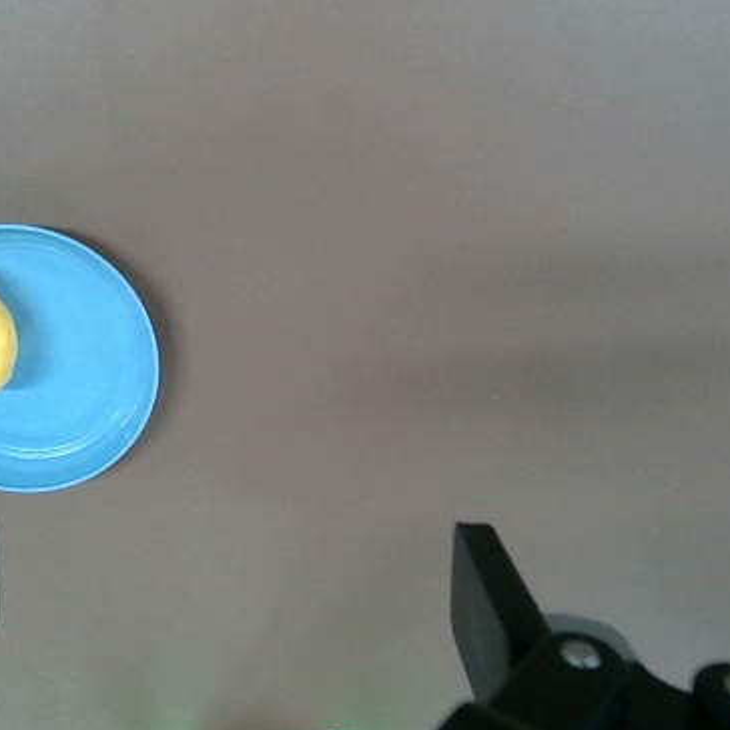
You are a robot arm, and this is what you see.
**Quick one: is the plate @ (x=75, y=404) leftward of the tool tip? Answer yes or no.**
yes

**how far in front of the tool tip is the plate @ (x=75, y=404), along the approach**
around 39.8 centimeters

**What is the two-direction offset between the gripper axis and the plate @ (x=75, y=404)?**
13.8 centimeters left, 9.4 centimeters down

